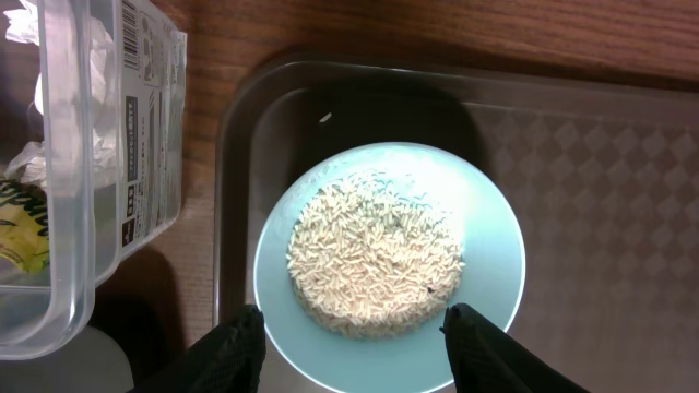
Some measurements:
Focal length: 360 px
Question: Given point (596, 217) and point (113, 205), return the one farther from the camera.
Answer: Point (596, 217).

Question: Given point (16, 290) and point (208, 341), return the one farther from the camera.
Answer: Point (16, 290).

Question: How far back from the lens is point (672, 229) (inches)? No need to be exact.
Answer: About 8 in.

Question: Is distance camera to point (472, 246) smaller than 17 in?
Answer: Yes.

